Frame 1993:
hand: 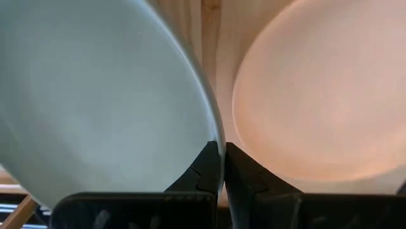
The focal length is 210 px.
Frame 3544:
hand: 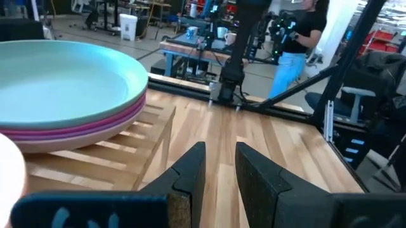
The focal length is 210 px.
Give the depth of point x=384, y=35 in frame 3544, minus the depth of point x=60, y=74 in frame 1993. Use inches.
168.1 inches
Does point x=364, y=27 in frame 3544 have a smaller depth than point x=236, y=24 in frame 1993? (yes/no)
no
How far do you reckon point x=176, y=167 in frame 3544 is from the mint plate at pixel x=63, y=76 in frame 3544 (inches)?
11.6 inches
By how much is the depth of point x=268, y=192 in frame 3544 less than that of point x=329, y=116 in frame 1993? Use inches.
5.2 inches
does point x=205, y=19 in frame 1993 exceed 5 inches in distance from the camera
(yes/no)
yes
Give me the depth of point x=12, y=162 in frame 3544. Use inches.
5.1 inches
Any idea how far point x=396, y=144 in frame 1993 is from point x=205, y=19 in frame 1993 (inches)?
8.6 inches
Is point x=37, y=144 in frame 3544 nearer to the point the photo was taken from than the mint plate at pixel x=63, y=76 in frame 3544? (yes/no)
yes
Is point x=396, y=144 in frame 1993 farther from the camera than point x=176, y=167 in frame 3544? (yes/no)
yes
